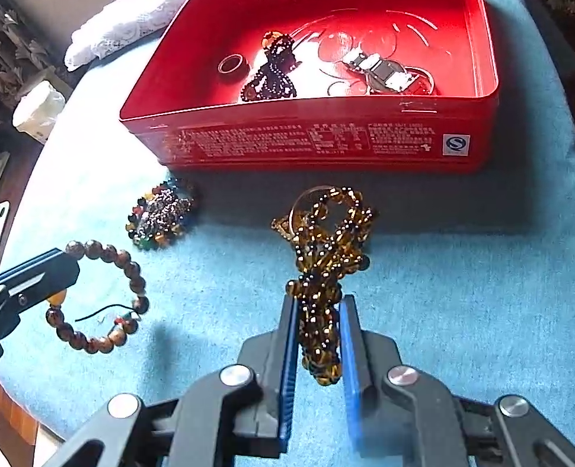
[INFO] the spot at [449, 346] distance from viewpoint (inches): 6.6
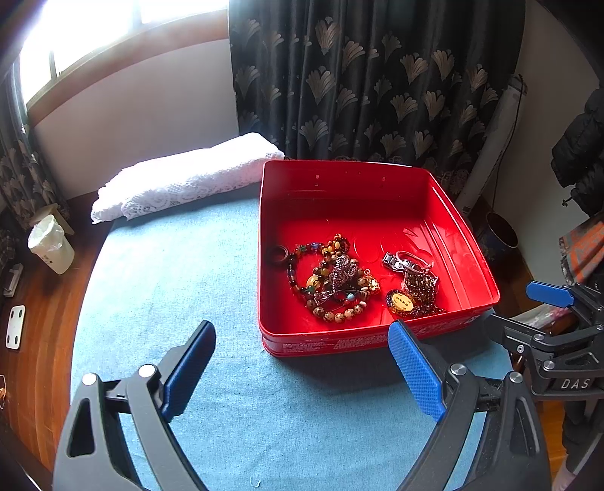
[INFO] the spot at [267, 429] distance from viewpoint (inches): 6.4
